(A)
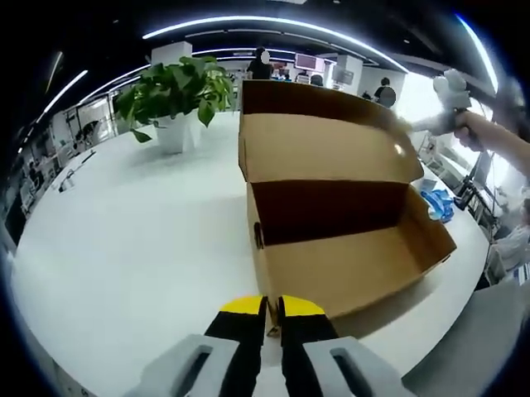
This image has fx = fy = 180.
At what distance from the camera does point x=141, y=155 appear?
Approx. 444 mm.
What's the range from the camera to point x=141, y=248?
Approx. 216 mm.
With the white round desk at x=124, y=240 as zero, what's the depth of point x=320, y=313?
Approx. -137 mm.
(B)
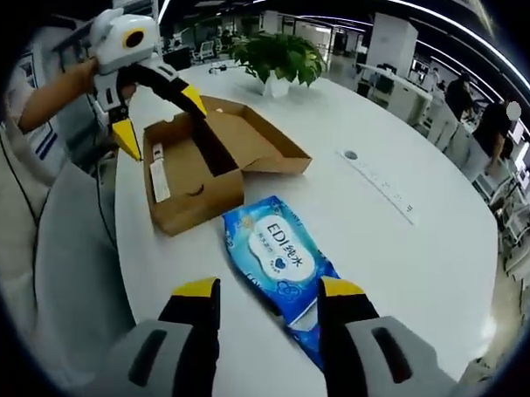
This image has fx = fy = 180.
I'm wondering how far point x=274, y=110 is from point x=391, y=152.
Approx. 421 mm.
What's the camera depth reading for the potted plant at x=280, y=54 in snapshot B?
Approx. 504 mm.
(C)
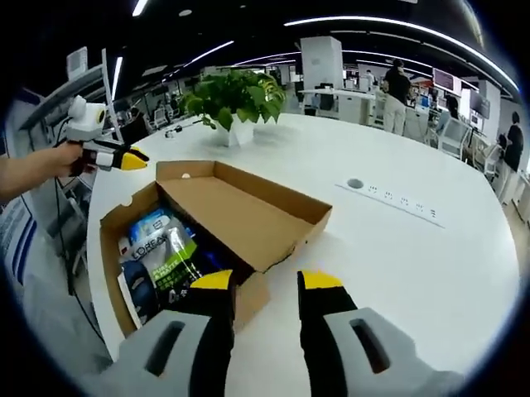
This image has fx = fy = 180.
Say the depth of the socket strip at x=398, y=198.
Approx. 309 mm.
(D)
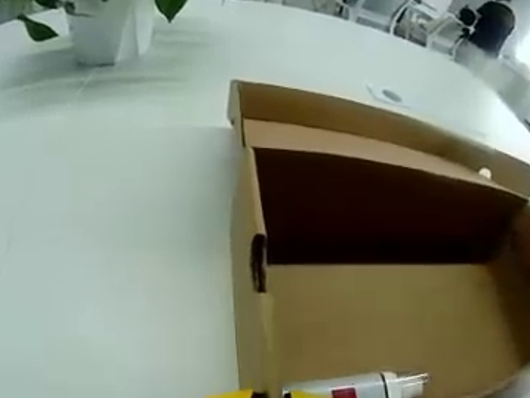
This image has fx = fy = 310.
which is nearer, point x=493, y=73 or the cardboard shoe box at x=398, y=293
The cardboard shoe box at x=398, y=293.
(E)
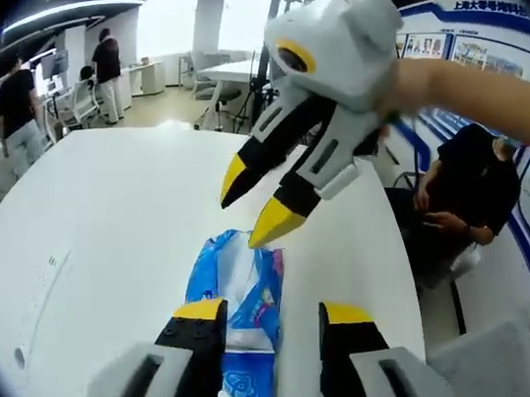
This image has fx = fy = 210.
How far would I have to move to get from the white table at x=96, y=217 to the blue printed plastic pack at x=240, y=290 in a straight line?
Approx. 307 mm.
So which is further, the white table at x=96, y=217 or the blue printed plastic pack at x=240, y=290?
The white table.
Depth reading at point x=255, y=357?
Approx. 146 mm.
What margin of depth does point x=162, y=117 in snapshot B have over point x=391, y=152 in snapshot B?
Approx. 118 mm.
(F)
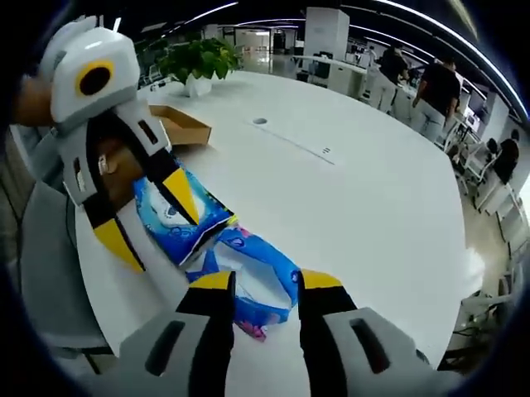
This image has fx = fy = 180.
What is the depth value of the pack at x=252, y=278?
Approx. 159 mm.
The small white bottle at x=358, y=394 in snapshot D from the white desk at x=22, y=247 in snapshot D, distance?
Approx. 272 mm.
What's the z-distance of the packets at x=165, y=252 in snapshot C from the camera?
Approx. 190 mm.
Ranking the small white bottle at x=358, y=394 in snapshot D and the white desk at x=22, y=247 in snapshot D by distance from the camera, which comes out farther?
The white desk.
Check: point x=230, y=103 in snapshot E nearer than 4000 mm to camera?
Yes.
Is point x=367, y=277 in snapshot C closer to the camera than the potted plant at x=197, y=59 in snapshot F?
Yes.
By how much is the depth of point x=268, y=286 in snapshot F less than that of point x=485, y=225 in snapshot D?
104 mm.
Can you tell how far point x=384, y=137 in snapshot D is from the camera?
Approx. 352 mm.
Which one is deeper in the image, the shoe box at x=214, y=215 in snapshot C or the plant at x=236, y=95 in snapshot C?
The plant.
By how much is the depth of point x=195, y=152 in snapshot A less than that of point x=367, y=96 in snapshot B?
2478 mm.
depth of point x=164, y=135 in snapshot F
Approx. 124 mm.
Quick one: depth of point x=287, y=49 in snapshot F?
Approx. 4097 mm.
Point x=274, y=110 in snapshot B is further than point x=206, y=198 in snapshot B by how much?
Approx. 322 mm.
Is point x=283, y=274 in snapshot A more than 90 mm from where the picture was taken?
Yes.
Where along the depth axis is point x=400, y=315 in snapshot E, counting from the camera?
Approx. 210 mm.
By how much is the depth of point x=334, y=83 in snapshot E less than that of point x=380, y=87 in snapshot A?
1981 mm.
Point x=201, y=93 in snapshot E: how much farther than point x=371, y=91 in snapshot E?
Approx. 1899 mm.
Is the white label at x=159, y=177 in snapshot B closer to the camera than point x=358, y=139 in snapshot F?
Yes.
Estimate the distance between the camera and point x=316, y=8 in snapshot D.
Approx. 2545 mm.
